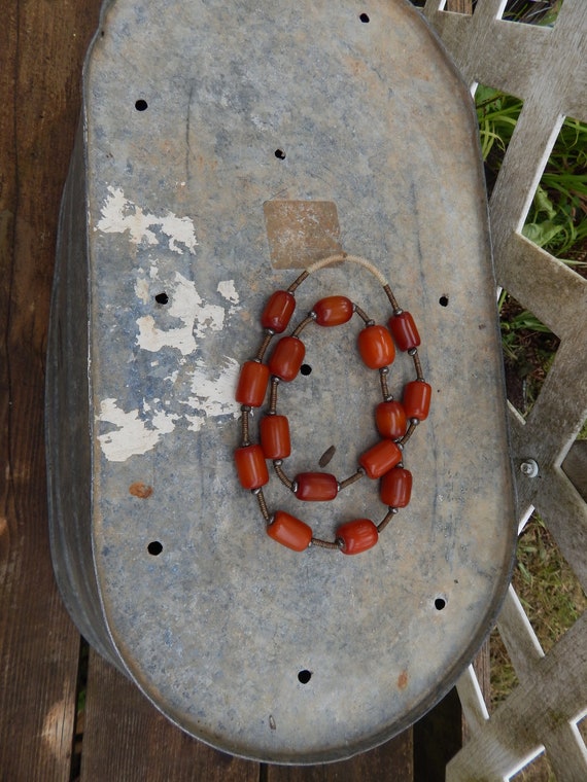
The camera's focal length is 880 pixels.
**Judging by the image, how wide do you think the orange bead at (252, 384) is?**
0.8 inches.

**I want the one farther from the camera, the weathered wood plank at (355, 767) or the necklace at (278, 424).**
The weathered wood plank.

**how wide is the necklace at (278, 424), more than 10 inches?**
No.

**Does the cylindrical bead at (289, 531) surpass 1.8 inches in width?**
No.

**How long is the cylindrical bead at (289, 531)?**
1.2 inches.

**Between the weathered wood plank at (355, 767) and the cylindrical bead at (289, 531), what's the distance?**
12.3 inches.

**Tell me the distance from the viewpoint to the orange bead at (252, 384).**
24.2 inches.

